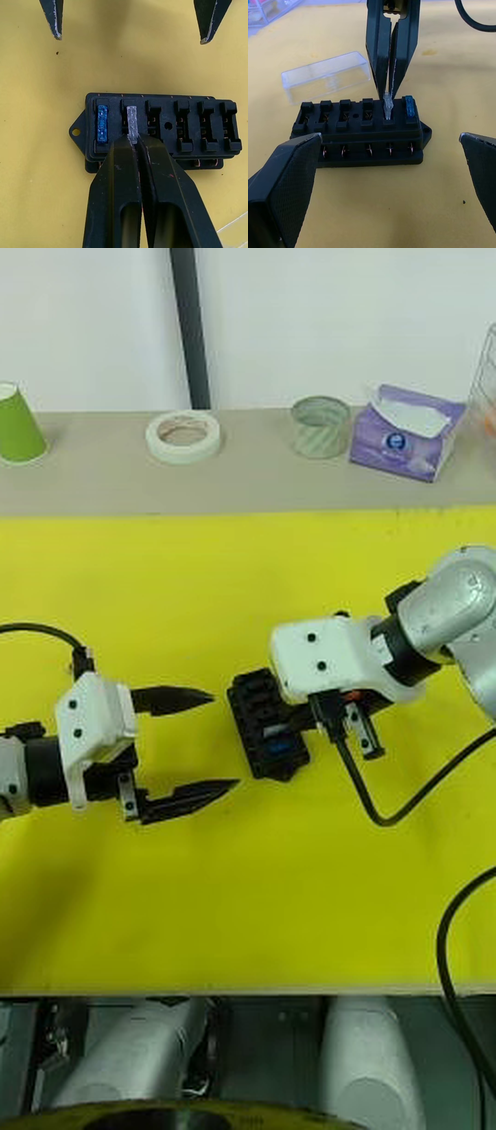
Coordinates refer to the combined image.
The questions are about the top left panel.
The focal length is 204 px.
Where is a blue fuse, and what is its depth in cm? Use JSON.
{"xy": [101, 124], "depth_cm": 11.0}
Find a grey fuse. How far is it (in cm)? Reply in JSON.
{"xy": [132, 120], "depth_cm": 11.2}
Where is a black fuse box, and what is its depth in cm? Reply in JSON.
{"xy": [159, 132], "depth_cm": 11.6}
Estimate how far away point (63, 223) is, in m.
0.12
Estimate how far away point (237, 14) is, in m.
0.17
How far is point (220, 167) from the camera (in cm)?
13.8
